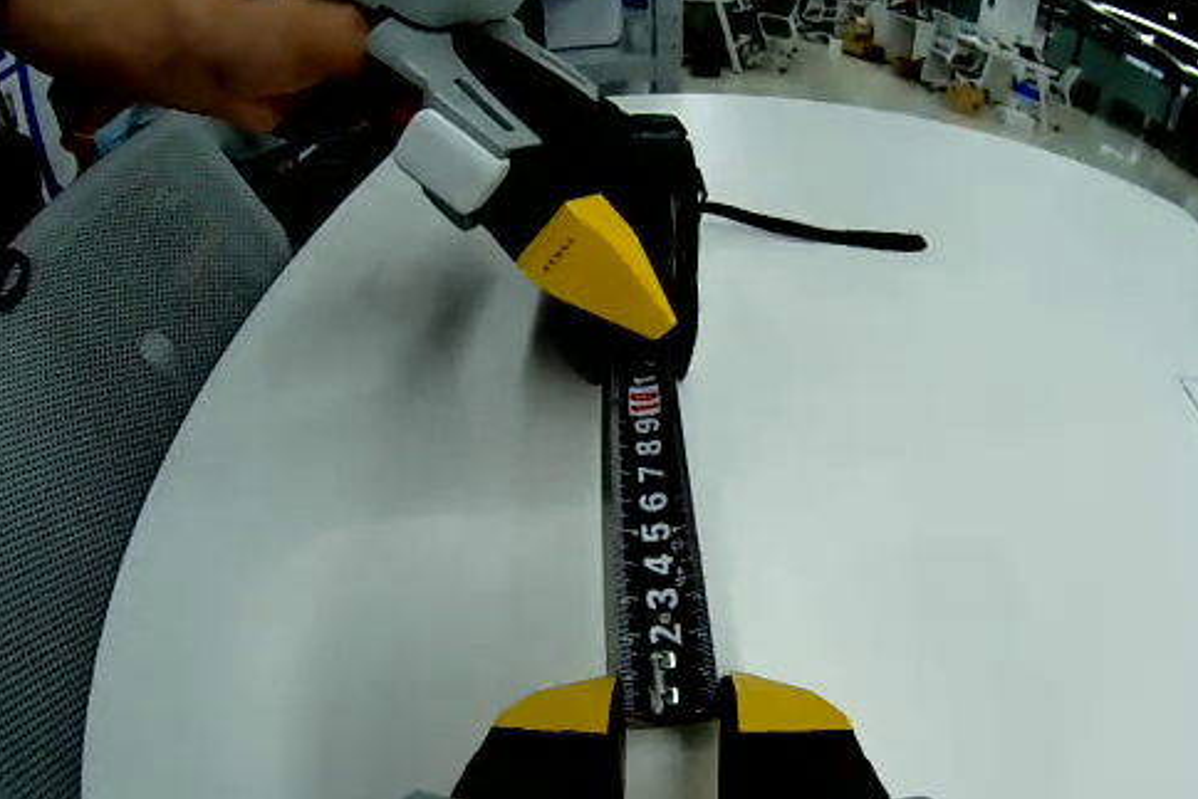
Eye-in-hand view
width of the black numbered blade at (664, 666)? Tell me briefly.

The black numbered blade at (664, 666) is approximately 0.02 m in width.

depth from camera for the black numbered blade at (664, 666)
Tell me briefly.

Measured from the camera, the black numbered blade at (664, 666) is 0.11 m away.

